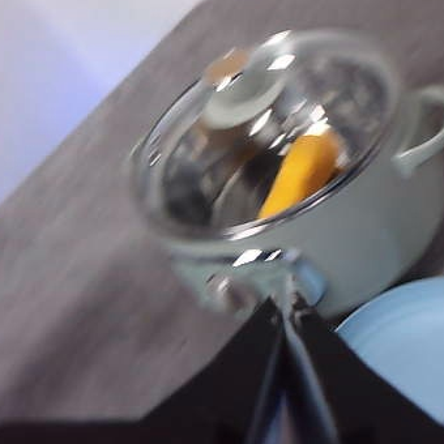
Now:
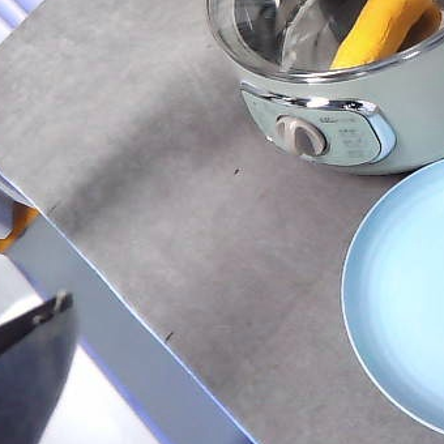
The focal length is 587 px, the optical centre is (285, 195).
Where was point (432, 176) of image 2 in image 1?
[369, 315]
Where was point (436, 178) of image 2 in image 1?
[373, 315]
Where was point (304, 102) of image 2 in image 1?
[232, 260]
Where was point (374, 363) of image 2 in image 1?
out of view
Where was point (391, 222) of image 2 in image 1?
hidden
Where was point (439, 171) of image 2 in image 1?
[374, 309]
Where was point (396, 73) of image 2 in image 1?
[311, 218]
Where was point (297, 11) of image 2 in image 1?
[221, 189]
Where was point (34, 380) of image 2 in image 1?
on the gripper
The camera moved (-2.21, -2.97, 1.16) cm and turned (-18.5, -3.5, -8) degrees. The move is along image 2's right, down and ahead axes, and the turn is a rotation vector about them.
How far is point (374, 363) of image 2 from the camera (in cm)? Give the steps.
In image 1: out of view, so can't triangulate
Depth by eye ≈ 39.3 cm
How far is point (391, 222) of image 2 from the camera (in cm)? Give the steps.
In image 1: hidden, so can't triangulate
Depth by eye ≈ 44.5 cm
